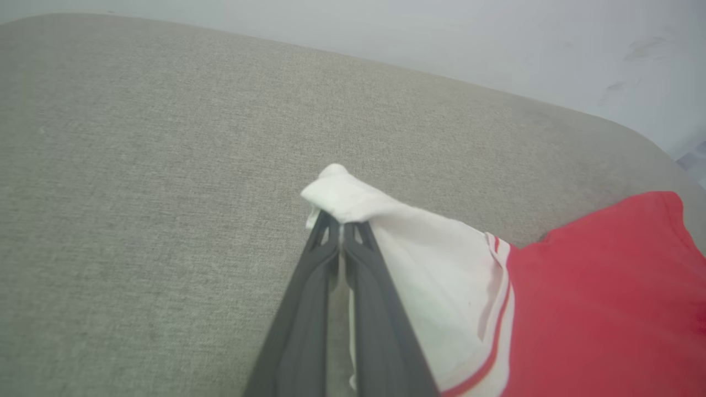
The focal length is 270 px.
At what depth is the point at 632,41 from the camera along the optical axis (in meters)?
0.55

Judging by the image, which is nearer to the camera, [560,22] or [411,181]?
[411,181]

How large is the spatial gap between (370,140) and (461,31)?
1.448 ft

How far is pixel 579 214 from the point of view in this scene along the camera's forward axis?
0.843ft

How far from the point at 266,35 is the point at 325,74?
285 millimetres

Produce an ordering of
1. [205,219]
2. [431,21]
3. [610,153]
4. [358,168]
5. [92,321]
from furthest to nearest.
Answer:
1. [431,21]
2. [610,153]
3. [358,168]
4. [205,219]
5. [92,321]

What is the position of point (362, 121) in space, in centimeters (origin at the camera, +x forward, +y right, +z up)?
(26.9, 1.1, 6.9)

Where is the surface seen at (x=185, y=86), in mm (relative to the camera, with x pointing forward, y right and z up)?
(247, -155, 97)

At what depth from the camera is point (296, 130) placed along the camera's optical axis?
0.24 metres

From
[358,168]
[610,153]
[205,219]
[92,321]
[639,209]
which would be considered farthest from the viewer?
[610,153]

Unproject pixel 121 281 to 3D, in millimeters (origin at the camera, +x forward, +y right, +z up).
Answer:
(139, -123, -49)

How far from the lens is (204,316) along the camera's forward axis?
0.14 meters

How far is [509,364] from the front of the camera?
15.7 centimetres

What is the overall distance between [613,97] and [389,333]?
0.93 meters

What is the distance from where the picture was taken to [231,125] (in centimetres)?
22.4

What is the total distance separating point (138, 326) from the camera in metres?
0.13

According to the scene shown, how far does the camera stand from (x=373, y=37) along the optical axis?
0.53 meters

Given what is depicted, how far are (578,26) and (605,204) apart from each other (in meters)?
0.47

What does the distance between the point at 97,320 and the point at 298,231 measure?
111 mm

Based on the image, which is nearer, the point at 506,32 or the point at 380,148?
the point at 380,148

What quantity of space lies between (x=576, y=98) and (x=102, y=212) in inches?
35.70

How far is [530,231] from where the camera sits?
22.7 cm

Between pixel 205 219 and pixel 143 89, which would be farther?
pixel 143 89
